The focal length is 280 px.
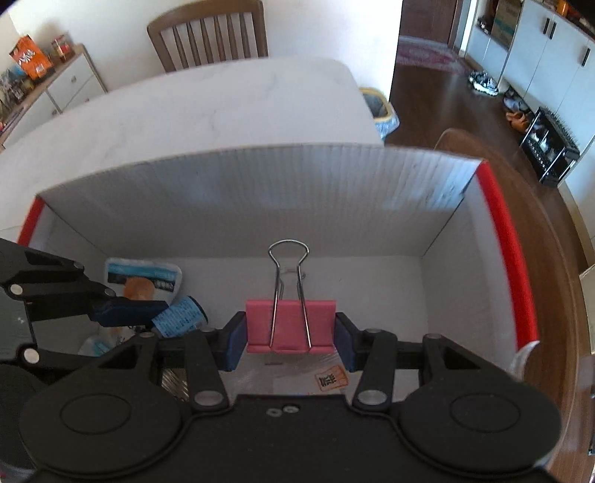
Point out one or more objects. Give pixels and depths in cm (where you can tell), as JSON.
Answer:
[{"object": "wooden chair", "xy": [208, 33], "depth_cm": 75.0}, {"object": "black shoe rack", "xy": [550, 148]}, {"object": "small orange tag", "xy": [330, 379], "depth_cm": 17.0}, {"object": "pink binder clip", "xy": [290, 327], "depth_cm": 13.7}, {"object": "pale marble-look table", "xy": [222, 104], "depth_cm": 31.2}, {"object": "open cardboard box", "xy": [260, 193], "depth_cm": 14.4}]

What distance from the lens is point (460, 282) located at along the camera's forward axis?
134 mm

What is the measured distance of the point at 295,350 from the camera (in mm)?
134

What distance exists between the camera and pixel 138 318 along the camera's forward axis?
0.491 feet

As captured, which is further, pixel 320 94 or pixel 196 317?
pixel 320 94

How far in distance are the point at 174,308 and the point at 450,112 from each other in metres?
1.922

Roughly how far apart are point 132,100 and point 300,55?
806 millimetres

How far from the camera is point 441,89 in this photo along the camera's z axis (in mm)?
1523

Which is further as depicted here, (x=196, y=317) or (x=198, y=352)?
(x=196, y=317)

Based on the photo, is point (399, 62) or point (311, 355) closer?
point (311, 355)

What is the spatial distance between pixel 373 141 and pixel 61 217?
296 mm

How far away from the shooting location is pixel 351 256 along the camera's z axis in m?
0.205

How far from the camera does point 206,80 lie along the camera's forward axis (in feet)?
1.143

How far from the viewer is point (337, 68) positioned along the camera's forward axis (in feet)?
1.100

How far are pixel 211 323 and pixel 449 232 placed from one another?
17.4 cm

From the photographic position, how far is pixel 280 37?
0.816 meters

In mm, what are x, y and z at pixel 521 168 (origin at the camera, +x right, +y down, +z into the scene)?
(1394, -522, 1182)

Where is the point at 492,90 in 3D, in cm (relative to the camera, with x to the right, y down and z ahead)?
(159.1, -129.5, 146.2)
